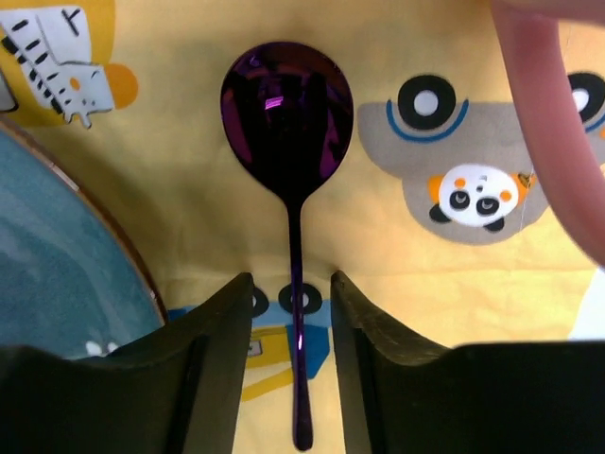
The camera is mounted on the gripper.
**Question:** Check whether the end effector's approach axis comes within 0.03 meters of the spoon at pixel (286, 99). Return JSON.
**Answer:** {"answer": false}

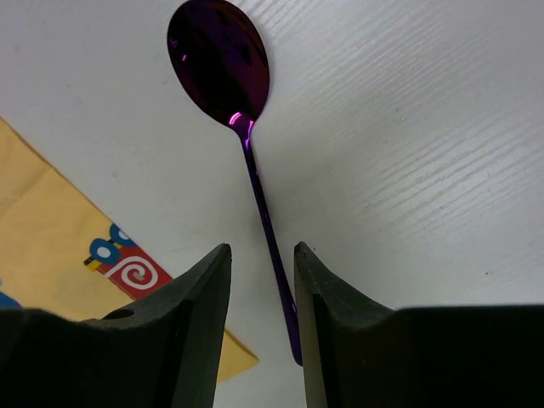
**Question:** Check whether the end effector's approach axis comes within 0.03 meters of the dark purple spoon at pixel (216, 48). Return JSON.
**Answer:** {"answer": false}

